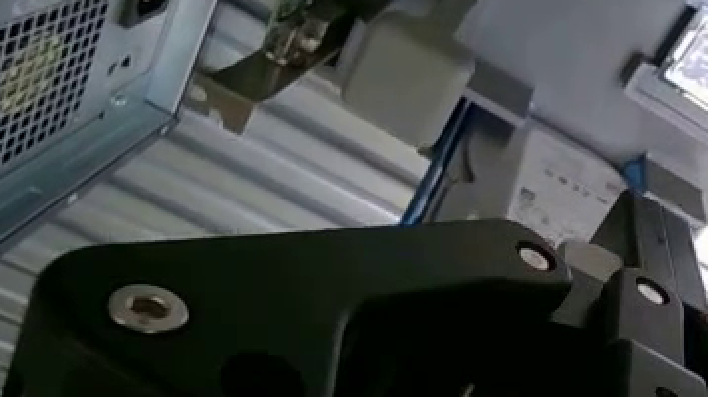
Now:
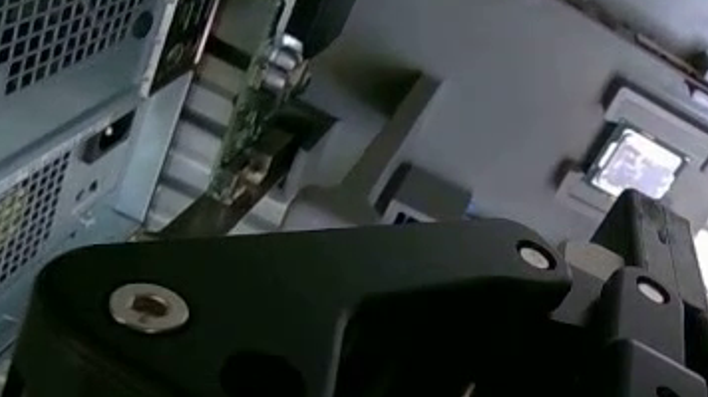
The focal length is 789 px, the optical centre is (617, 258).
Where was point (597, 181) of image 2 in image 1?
[671, 75]
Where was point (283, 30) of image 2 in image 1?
out of view
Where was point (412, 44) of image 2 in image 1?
out of view
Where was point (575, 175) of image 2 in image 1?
[647, 68]
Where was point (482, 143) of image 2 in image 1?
[547, 32]
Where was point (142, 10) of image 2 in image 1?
out of view
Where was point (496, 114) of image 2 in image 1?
out of view
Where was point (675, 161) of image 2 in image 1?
out of view
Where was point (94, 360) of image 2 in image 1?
on the gripper
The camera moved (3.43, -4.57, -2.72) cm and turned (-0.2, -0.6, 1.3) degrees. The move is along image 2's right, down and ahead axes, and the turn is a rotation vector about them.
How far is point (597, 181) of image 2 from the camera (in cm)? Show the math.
Same point in image 1: (671, 75)
Lens distortion: small
Corrected for the turn = (671, 75) rotated by (0.2, 0.6, -1.3) degrees = (675, 71)
Parallax in y = 71 - 181 = -110 px
Pixels from centre = 71 - 258 = -187 px
Depth = (focal length × move down - pixels from centre × move ahead) / parallax = (789 × (-4.57) - (-187) × (-2.72)) / (-110) = (-3605.73 - 508.64) / (-110) = -4114.37 / (-110) = 37.4 cm
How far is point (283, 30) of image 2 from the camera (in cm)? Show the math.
Same point in image 1: out of view, so can't triangulate
Depth by eye ≈ 27.0 cm
